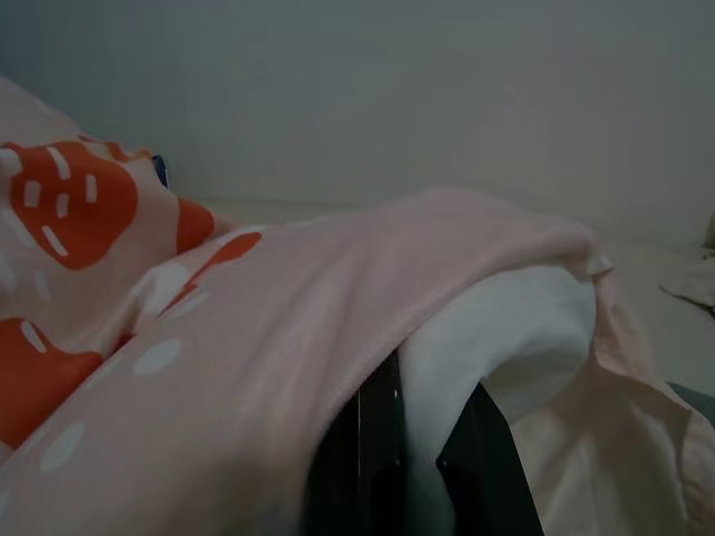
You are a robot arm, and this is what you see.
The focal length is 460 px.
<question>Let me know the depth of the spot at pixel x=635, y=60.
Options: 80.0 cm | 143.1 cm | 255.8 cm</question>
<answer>80.0 cm</answer>
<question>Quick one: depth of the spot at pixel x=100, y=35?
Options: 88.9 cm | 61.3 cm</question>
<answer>88.9 cm</answer>
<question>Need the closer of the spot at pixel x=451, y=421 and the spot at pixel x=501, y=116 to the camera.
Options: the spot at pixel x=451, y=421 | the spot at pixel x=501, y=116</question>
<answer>the spot at pixel x=451, y=421</answer>
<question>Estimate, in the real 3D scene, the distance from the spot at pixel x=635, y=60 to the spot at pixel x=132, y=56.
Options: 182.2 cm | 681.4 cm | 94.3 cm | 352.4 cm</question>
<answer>94.3 cm</answer>
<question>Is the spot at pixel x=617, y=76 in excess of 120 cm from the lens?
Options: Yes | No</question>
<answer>No</answer>
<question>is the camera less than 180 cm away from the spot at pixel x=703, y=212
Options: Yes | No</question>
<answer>Yes</answer>
